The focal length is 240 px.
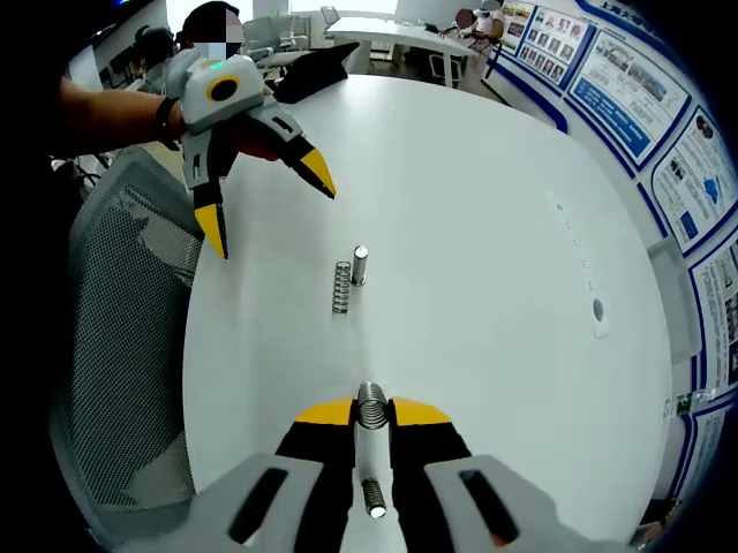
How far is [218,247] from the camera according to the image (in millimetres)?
165

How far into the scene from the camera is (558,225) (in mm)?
338

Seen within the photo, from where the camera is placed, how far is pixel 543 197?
0.36 metres

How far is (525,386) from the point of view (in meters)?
0.22

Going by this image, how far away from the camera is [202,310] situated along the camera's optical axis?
0.715ft

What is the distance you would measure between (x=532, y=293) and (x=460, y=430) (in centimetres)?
19.5

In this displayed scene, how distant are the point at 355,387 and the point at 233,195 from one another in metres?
0.29

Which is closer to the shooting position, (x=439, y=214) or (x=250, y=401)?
(x=250, y=401)

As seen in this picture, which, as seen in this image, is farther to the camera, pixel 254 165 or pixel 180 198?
pixel 254 165

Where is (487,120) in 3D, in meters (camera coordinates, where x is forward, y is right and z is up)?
(0.457, 0.283, 0.411)

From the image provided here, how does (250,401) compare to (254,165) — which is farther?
(254,165)

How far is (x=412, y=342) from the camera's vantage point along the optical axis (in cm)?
23.3

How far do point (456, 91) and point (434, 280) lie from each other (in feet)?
2.11

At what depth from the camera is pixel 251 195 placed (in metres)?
0.28

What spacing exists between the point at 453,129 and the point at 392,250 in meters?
0.34

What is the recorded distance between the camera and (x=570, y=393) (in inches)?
8.81

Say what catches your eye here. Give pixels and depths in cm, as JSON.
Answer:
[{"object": "pin", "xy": [374, 494], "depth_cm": 15.1}]

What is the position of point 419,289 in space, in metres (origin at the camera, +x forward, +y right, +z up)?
(0.255, 0.048, -0.005)
